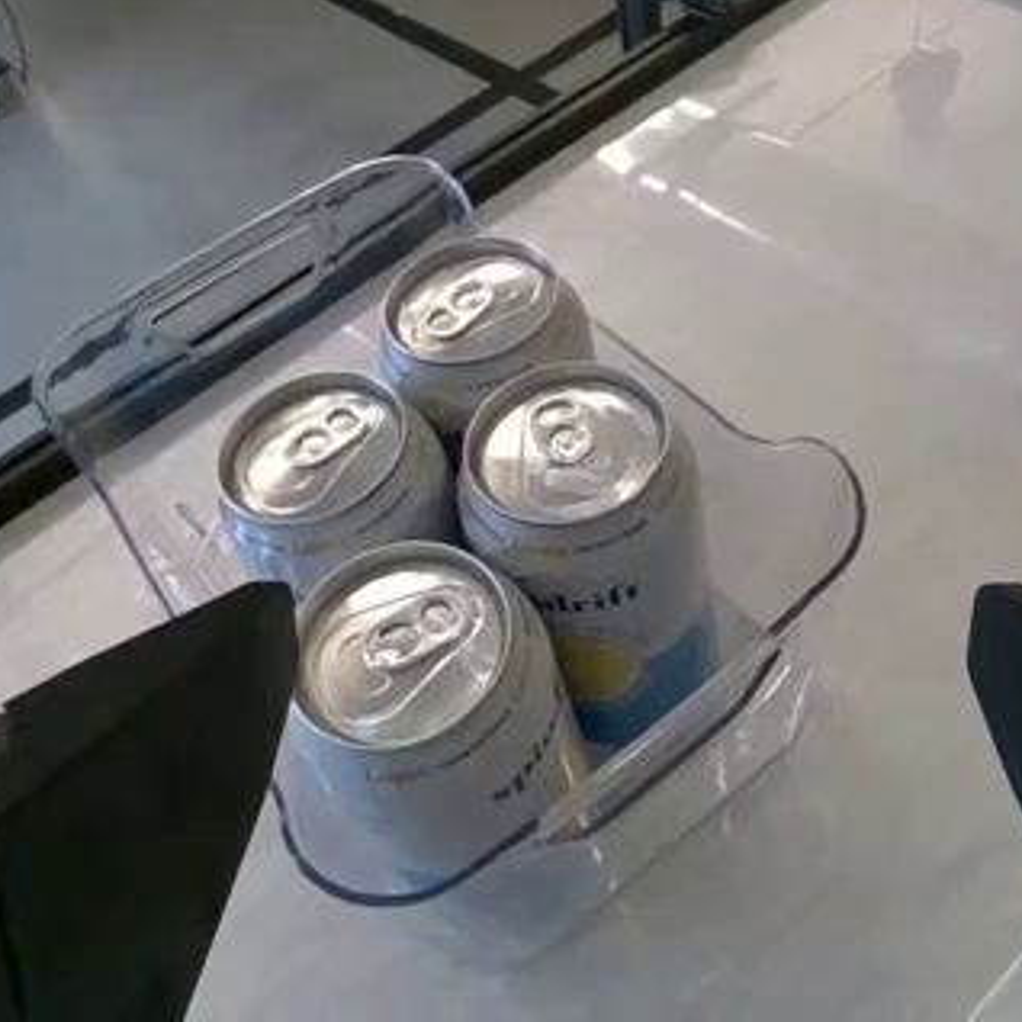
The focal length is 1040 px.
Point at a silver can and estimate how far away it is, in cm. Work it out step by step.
Pixel: (335, 486)
Opposite edges: (222, 517), (432, 435)
Size in the image = sqrt((432 - 222)^2 + (517 - 435)^2) = 225 px
Physical size ≈ 6.2 cm
Depth = focal length * physical size / size in the image = 1040 * 6.2 / 225 = 28.7 cm
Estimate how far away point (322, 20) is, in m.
2.667
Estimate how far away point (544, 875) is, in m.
0.327
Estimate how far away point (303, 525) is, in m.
0.280
